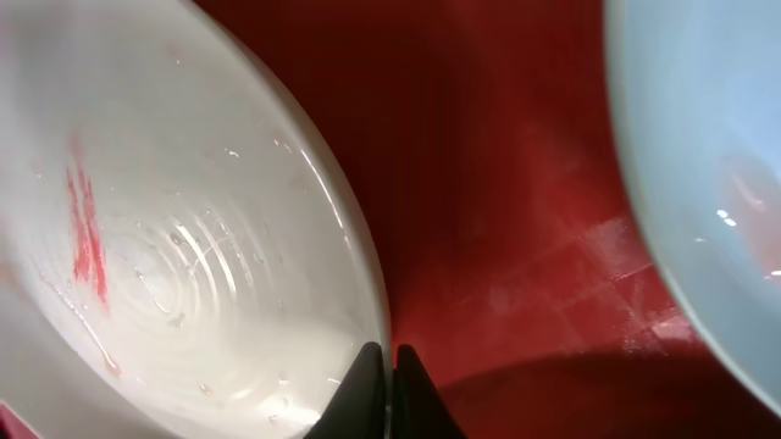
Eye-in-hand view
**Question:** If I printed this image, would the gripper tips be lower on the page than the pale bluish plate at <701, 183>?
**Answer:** yes

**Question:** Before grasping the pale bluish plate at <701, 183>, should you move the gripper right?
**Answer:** yes

